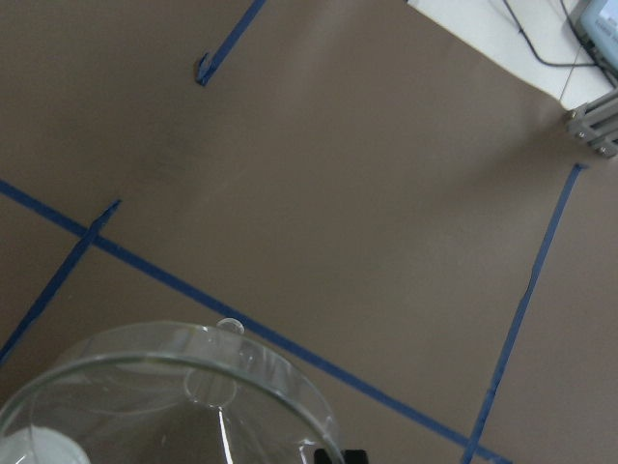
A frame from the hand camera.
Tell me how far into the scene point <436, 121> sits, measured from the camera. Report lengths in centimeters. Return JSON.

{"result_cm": 48.7}

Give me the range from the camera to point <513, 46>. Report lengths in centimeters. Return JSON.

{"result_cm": 67.2}

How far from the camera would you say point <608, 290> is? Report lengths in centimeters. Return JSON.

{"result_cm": 49.8}

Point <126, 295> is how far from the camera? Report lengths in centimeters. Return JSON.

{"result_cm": 38.3}

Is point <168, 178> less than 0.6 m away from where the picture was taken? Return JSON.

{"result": true}

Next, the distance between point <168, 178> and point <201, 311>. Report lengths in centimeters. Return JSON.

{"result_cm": 12.5}

